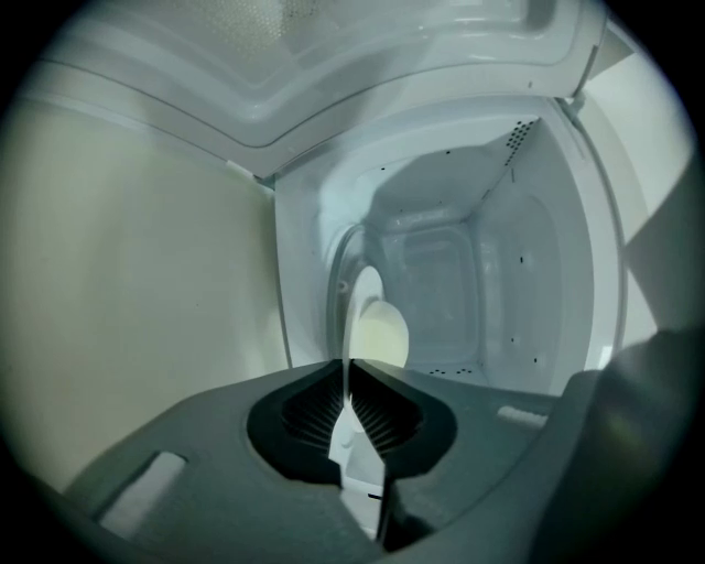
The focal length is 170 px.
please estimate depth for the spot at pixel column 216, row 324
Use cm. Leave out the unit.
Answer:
9.1
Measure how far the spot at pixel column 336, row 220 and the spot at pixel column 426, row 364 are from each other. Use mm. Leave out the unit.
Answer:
332
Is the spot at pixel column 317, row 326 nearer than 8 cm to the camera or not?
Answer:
No
